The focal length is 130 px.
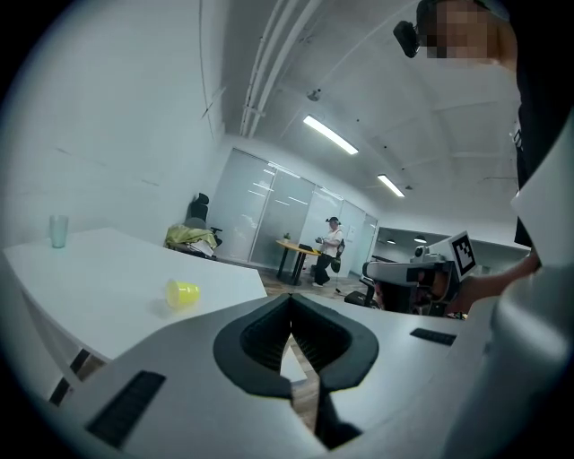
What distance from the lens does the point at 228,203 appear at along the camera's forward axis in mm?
2533

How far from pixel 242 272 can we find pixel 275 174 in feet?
8.663

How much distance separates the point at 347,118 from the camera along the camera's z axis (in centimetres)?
224.4

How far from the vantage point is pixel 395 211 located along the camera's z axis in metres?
3.904

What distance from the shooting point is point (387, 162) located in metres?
2.952

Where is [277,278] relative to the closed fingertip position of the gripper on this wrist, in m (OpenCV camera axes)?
(-0.219, 0.898, 2.398)

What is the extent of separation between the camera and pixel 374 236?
4304mm

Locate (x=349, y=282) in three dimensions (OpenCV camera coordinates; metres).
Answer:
(1.686, 1.499, 3.432)

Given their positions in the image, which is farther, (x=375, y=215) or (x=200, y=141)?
(x=375, y=215)

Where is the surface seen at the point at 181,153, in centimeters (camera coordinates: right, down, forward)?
(-113.1, -79.9, 110.3)

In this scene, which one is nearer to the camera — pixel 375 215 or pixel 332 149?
pixel 332 149

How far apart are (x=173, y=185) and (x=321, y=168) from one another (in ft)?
10.409

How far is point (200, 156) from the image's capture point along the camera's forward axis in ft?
5.356

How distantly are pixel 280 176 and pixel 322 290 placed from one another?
257.9 centimetres

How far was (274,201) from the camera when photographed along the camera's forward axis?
9.474 feet

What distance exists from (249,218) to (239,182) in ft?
2.520

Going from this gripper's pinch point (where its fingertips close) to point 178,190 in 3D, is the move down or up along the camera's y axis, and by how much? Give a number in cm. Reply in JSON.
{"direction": "up", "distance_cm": 52.4}

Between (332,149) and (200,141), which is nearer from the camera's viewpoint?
(200,141)

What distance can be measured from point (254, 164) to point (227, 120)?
40.36 inches

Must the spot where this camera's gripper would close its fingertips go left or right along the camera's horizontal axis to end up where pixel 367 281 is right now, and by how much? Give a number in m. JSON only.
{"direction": "right", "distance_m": 0.764}

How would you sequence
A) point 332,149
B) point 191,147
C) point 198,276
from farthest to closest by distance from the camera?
point 332,149
point 191,147
point 198,276

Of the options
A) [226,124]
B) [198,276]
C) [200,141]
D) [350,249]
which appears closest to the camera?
[198,276]

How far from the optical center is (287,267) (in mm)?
3016

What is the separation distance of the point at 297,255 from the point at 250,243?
108.5 cm

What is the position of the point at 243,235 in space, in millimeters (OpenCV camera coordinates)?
(-923, 130, 2692)

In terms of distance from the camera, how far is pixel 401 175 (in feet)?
10.721

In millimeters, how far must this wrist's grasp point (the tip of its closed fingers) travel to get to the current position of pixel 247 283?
488
